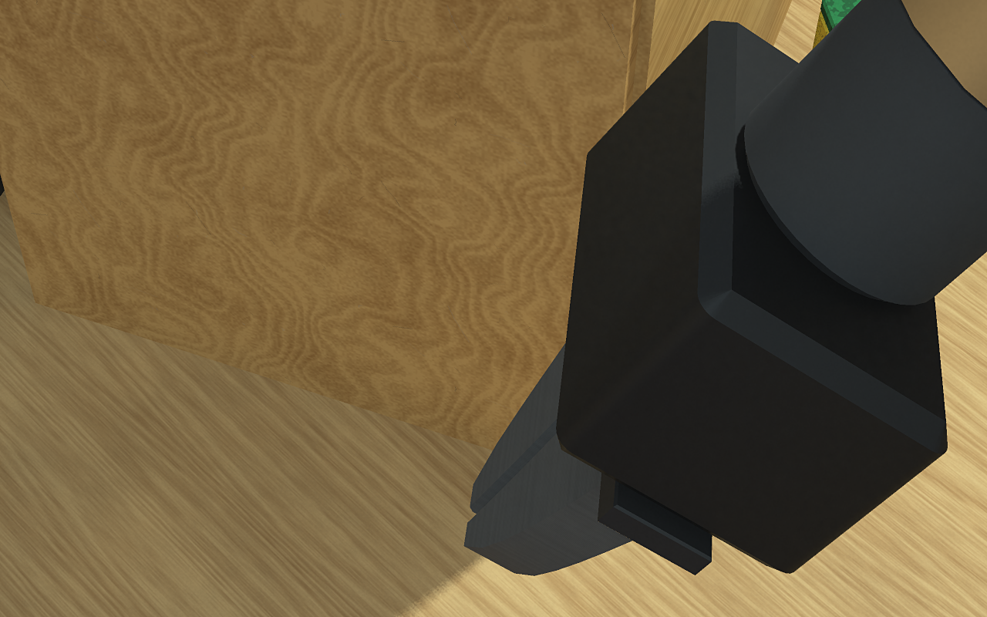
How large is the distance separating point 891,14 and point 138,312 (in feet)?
1.316

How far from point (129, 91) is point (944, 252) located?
12.25 inches

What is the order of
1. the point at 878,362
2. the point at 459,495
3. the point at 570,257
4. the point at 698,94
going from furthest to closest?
the point at 459,495 → the point at 570,257 → the point at 698,94 → the point at 878,362

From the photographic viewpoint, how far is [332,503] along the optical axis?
67.5 centimetres

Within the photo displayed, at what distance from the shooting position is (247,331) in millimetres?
687

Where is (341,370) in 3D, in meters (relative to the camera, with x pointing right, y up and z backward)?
(-0.051, -0.021, -0.684)

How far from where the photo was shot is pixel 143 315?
70.3 cm

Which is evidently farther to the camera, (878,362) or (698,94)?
(698,94)

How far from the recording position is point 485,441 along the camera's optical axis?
68.6 cm

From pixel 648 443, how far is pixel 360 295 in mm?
284

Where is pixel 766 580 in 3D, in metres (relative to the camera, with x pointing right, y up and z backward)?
(0.088, -0.088, -0.660)

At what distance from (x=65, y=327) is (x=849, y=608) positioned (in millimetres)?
286

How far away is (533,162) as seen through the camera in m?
0.565

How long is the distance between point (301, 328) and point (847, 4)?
0.246 meters

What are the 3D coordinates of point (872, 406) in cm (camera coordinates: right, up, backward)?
(6.7, -1.7, -36.2)

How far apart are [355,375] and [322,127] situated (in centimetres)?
12.2

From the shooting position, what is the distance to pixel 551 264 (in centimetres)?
59.8

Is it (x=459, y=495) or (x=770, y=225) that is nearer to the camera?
(x=770, y=225)

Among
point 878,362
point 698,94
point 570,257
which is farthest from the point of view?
point 570,257

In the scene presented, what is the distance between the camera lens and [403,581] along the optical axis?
0.658 m

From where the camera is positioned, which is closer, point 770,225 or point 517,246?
point 770,225

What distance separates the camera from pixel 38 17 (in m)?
0.595

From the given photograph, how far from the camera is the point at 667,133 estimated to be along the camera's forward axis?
40.5 cm
